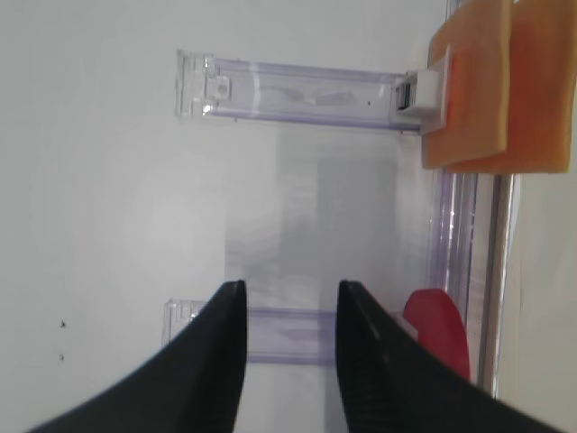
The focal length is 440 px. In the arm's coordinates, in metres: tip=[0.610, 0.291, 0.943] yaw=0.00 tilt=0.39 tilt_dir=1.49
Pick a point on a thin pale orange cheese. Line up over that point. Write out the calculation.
Thin pale orange cheese: at (478, 32)
Going straight down, the gripper lands at: (280, 244)
Gap right in the image ≈ 0.093 m
Gap up in the image ≈ 0.106 m
Image right, in the arm's axes = (cos(yaw), sin(yaw)) = (cos(0.00), sin(0.00)) = (1.000, 0.000)
Image up, in the arm's axes = (-sin(yaw), cos(yaw)) = (0.000, 1.000)
Move = gap right × image right + gap up × image up = 0.093 × (1.000, 0.000) + 0.106 × (0.000, 1.000) = (0.093, 0.106) m
New position = tip + move = (0.610, 0.291) + (0.093, 0.106) = (0.703, 0.397) m
Length of the move = √(0.093² + 0.106²) = 0.141 m
Lined up already (within 0.02 m)? 0.141 ≥ 0.02, so no
